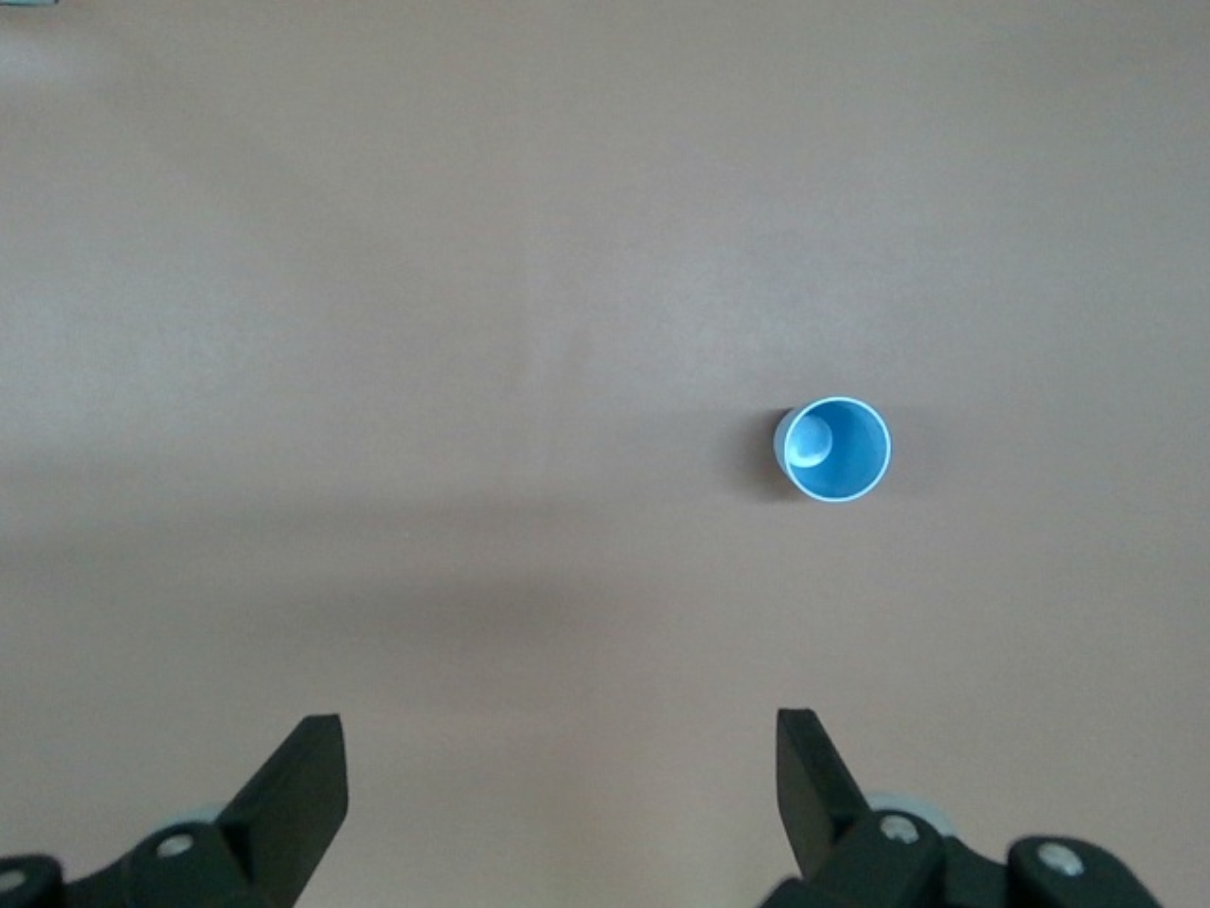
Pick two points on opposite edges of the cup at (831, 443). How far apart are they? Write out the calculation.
Physical size ≈ 8.7 cm
Endpoints: (831, 398), (831, 502)
Apparent size = 502 - 398 = 104 px
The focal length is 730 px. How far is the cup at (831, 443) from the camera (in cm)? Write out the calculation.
Depth = focal length * physical size / apparent size = 730 * 8.7 / 104 = 61.1 cm
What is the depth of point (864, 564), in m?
0.66
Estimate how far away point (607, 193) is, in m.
0.64
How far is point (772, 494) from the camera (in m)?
0.66
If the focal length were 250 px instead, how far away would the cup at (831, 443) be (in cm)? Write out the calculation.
Depth = focal length * physical size / apparent size = 250 * 8.7 / 104 = 20.9 cm
